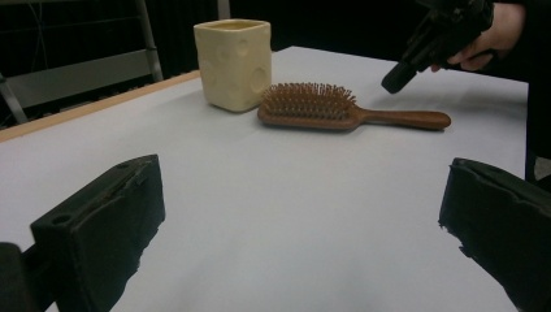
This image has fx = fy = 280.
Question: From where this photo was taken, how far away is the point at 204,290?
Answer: 0.179 metres

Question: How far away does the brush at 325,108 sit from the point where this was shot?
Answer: 0.345 metres

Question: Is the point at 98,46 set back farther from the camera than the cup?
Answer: Yep

